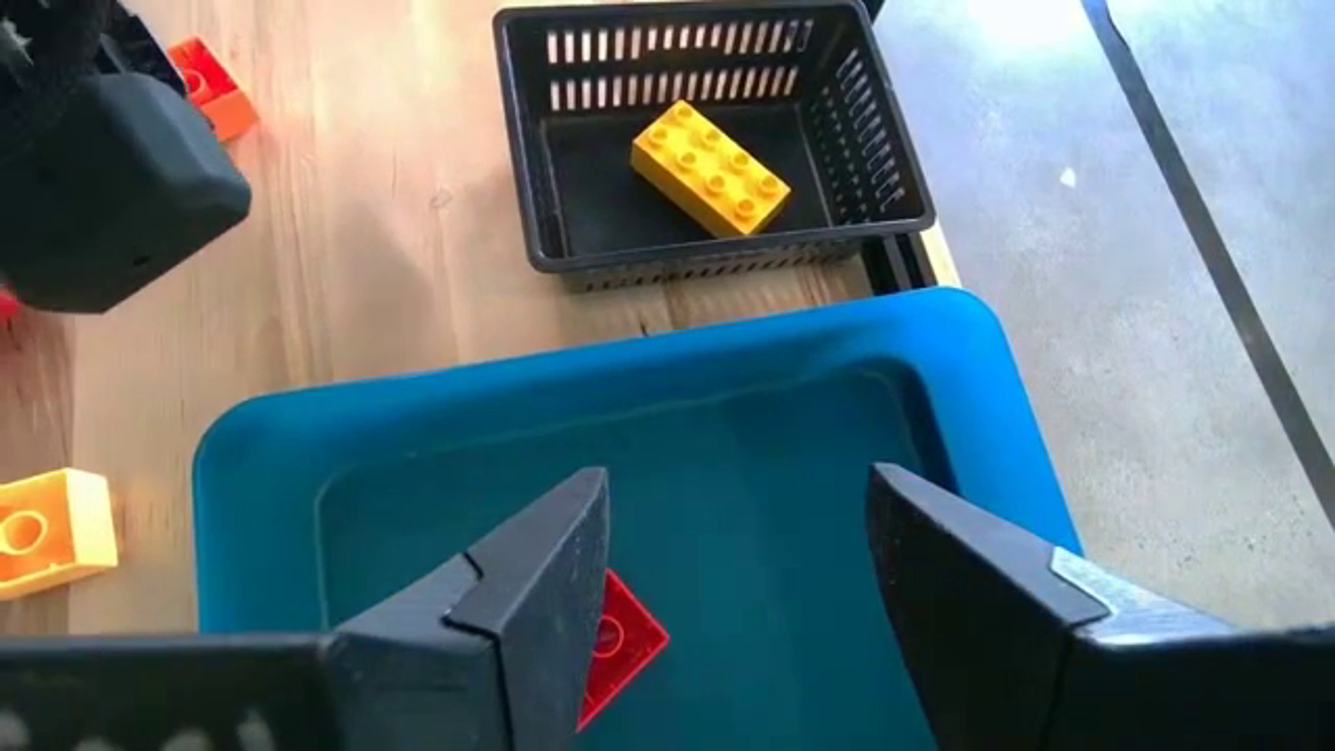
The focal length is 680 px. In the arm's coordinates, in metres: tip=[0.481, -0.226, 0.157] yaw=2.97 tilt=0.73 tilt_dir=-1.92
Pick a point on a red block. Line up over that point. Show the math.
Red block: at (622, 631)
Where the gripper would land: (640, 572)
Error right in the picture ≈ -0.008 m
Error up in the picture ≈ -0.021 m
Picture right, in the arm's axes = (cos(yaw), sin(yaw)) = (cos(2.97), sin(2.97)) = (-0.985, 0.171)
Picture up, in the arm's axes = (-sin(yaw), cos(yaw)) = (-0.171, -0.985)
Move = error right × picture right + error up × picture up = -0.008 × (-0.985, 0.171) + (-0.021) × (-0.171, -0.985) = (0.011, 0.019) m
New position = tip + move = (0.481, -0.226) + (0.011, 0.019) = (0.492, -0.207) m
Distance to move = √(0.011² + 0.019²) = 0.022 m
Already lined up (within 0.02 m)? 0.022 ≥ 0.02, so no
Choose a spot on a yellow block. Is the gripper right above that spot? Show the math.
Yellow block: at (712, 170)
Where the gripper would land: (640, 572)
Error right in the picture ≈ 0.027 m
Error up in the picture ≈ 0.169 m
Picture right, in the arm's axes = (cos(yaw), sin(yaw)) = (cos(2.97), sin(2.97)) = (-0.985, 0.171)
Picture up, in the arm's axes = (-sin(yaw), cos(yaw)) = (-0.171, -0.985)
Move = error right × picture right + error up × picture up = 0.027 × (-0.985, 0.171) + 0.169 × (-0.171, -0.985) = (-0.055, -0.162) m
New position = tip + move = (0.481, -0.226) + (-0.055, -0.162) = (0.426, -0.388) m
Distance to move = √((-0.055)² + (-0.162)²) = 0.171 m
Lined up (within 0.02 m)? 0.171 ≥ 0.02, so no
